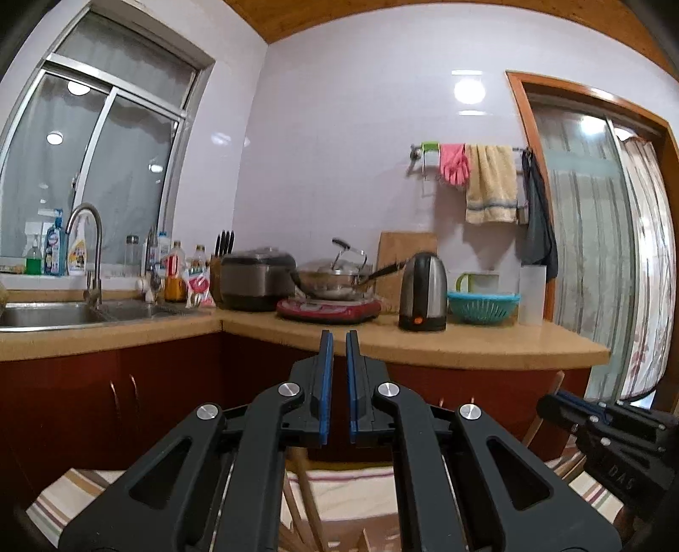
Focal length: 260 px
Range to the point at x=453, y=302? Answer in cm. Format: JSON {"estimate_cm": 82.9}
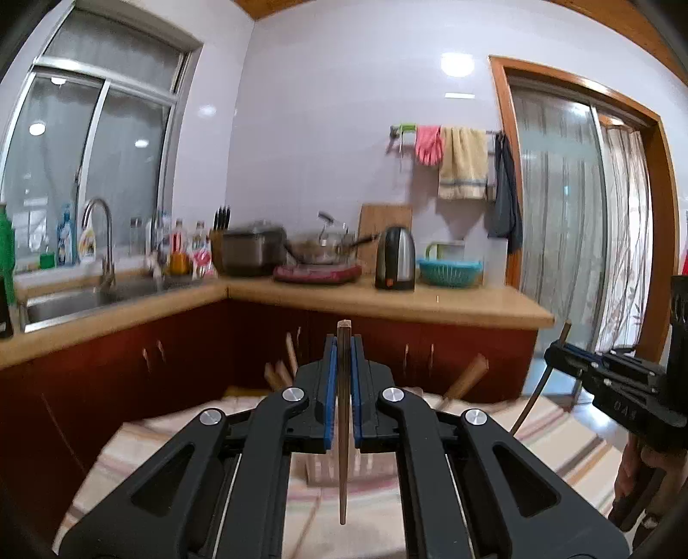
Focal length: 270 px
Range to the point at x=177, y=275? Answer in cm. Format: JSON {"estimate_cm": 110.3}
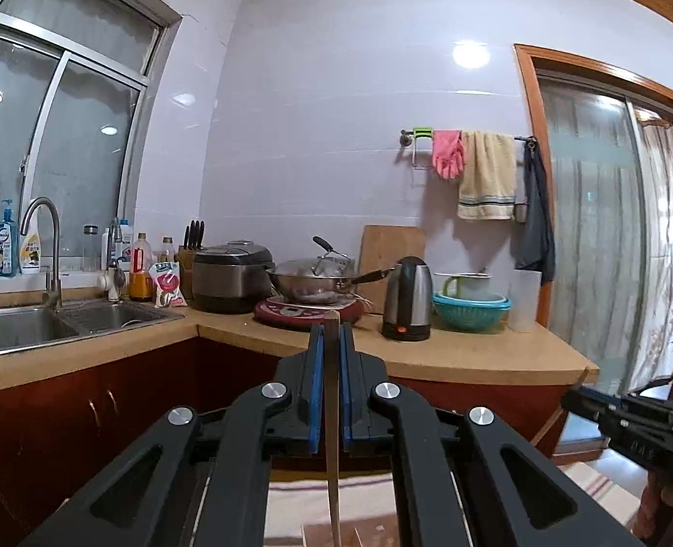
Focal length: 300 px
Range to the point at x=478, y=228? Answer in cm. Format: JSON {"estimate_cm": 110.4}
